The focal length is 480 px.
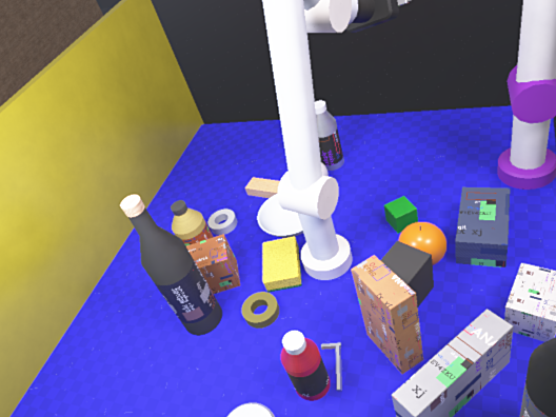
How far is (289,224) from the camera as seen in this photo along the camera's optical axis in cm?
101.3

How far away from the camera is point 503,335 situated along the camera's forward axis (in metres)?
0.633

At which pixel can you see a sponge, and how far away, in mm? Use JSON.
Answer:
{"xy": [281, 264], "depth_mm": 899}

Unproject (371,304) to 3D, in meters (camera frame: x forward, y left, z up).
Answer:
(0.678, -0.129, -0.134)

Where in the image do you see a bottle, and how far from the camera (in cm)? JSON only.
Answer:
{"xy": [174, 272], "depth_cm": 75.7}

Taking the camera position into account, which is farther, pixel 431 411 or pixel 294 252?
pixel 294 252

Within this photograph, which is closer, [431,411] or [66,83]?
[431,411]

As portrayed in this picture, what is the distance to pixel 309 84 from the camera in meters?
0.688

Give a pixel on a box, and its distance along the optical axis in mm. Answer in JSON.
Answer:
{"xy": [537, 301], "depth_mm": 691}

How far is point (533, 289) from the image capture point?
707 mm

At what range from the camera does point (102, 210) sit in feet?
3.451

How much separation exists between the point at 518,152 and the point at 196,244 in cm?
61.5

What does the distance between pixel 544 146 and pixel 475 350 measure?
1.462 ft

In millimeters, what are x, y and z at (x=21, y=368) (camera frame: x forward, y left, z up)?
(865, 473, -294)

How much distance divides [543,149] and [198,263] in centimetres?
65.1

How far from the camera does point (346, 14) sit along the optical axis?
2.424 feet

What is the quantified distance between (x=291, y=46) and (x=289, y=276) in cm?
40.5

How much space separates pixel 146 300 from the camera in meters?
0.965

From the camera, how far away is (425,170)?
1.032 metres
